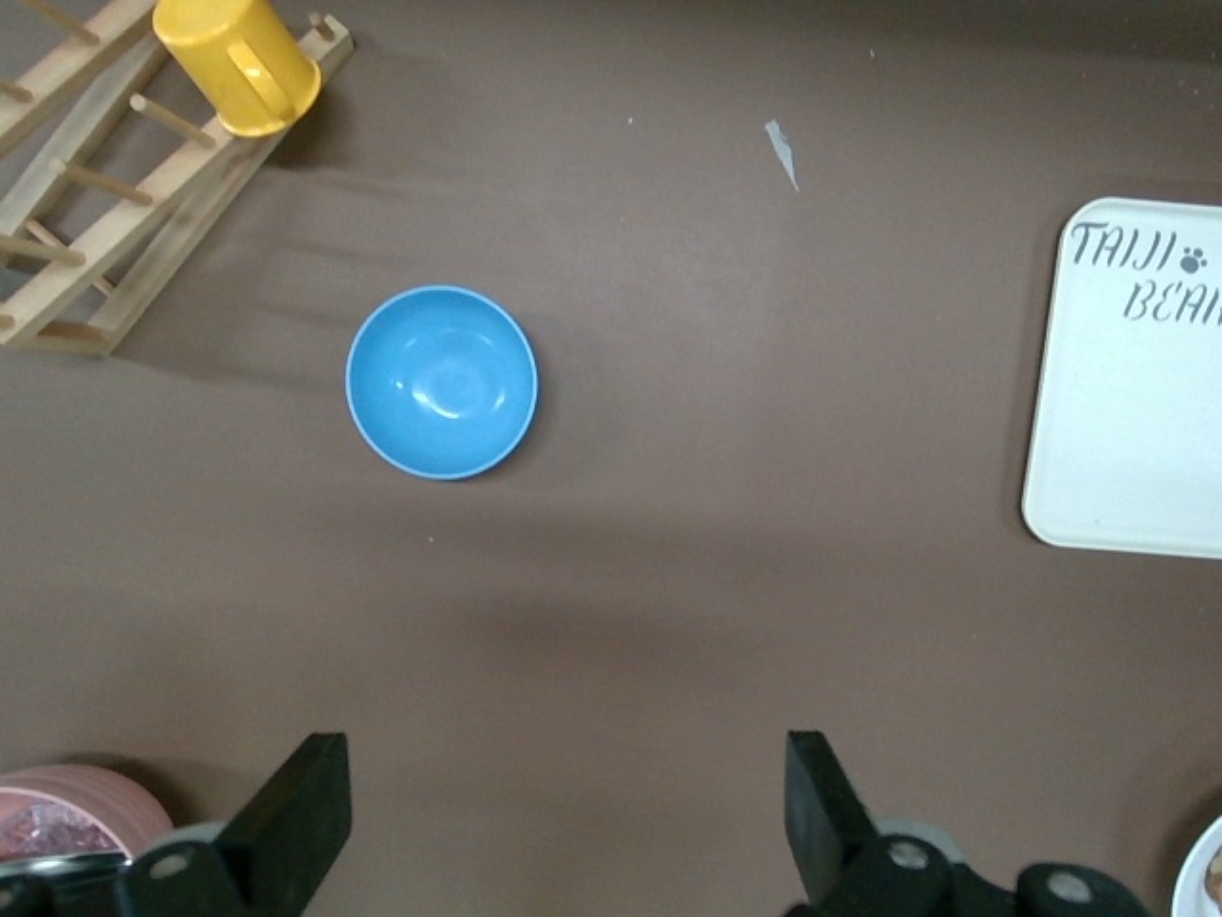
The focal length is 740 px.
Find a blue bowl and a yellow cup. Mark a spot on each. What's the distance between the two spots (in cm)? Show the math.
Blue bowl: at (443, 377), depth ≈ 55.5 cm
Yellow cup: at (231, 46), depth ≈ 43.3 cm
Difference across the image ≈ 20.6 cm
Depth difference = 55.5 - 43.3 = 12.2 cm
Distance = √(difference across the image² + depth difference²) = √(20.6² + 12.2²) = 23.9 cm
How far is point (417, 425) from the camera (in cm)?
55.4
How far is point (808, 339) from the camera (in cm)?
56.5
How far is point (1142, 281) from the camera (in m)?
0.558
